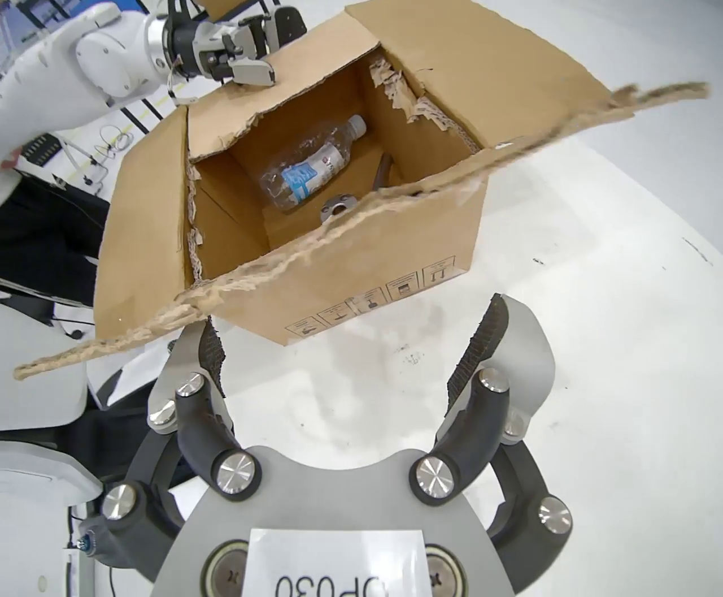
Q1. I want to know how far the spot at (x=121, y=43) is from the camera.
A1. Roughly 304mm.

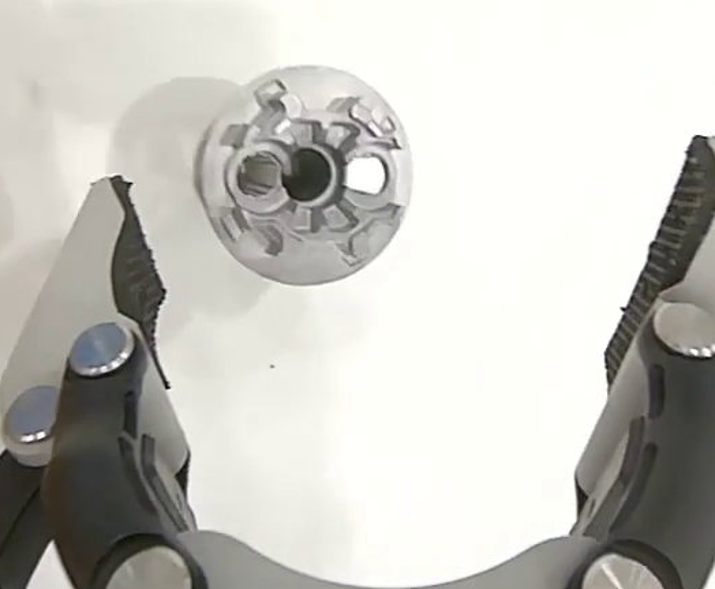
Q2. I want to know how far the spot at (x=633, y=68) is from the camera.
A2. Roughly 270mm.

